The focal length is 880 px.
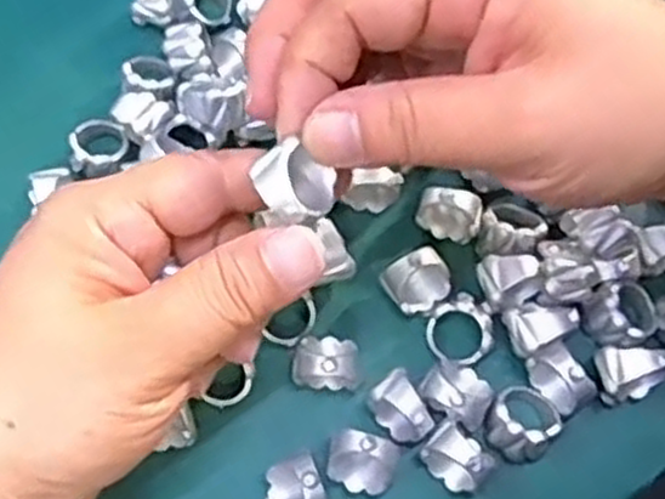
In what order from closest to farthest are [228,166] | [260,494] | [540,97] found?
[540,97] → [228,166] → [260,494]

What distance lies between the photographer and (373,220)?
321 mm

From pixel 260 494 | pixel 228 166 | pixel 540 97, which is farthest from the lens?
pixel 260 494

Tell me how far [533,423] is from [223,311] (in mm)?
134

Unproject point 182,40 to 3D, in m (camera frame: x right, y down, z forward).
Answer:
(-0.055, -0.077, 0.319)

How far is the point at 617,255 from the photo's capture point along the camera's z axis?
301 mm

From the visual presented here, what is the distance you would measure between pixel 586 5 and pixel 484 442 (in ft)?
0.49

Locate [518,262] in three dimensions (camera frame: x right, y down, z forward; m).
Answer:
(0.061, 0.004, 0.301)

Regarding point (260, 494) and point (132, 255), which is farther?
point (260, 494)

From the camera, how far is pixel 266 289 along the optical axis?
21.8cm

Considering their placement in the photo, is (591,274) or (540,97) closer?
(540,97)

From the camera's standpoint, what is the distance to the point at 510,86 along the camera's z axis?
204 millimetres

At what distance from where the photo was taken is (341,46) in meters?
0.22

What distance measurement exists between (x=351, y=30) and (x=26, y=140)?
0.549ft

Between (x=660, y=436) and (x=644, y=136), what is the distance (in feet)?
0.43

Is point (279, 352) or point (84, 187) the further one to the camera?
point (279, 352)

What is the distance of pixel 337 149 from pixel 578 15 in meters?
0.06

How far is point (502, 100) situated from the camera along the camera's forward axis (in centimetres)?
20.4

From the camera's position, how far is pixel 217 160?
230 millimetres

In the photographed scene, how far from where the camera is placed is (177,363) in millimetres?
210

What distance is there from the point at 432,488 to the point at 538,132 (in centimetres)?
13.5

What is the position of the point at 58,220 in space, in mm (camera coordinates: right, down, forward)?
(-68, -7, 214)

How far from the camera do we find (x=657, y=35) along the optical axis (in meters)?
0.21
